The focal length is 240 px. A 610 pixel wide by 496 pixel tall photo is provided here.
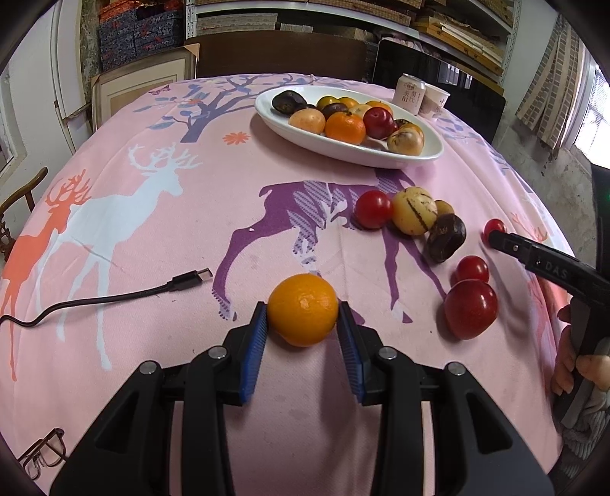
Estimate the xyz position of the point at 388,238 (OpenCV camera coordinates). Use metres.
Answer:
(0.069, -0.011, 0.178)

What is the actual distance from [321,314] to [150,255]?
0.124 metres

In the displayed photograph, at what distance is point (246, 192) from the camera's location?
19.2 centimetres

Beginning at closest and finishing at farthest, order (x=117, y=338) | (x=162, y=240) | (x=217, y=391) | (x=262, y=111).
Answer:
(x=217, y=391) → (x=117, y=338) → (x=162, y=240) → (x=262, y=111)

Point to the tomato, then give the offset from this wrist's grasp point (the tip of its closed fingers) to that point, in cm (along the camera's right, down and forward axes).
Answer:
[495, 227], offset (19.9, -5.9, 4.8)

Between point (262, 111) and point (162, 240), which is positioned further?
point (262, 111)

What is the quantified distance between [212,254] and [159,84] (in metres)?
1.201

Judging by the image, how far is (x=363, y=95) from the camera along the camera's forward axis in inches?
13.41

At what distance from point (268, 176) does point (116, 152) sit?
8.36 inches

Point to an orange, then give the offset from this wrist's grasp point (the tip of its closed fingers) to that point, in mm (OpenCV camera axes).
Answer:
[302, 309], offset (1, -9, -28)

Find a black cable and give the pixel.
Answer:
(114,298)

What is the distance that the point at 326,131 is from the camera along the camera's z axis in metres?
0.230

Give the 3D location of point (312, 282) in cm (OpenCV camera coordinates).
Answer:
(0.5, 1.5, 11.2)

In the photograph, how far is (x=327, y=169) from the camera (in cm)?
22.6

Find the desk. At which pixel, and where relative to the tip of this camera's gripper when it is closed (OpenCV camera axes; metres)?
(160,237), offset (-0.105, -0.045, 0.022)

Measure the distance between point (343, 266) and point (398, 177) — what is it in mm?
139

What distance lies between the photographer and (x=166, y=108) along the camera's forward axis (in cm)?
31.6

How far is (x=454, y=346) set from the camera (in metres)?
0.127

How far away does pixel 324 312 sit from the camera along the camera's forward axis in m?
0.104

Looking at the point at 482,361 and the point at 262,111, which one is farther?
the point at 262,111

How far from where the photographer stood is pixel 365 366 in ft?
0.229
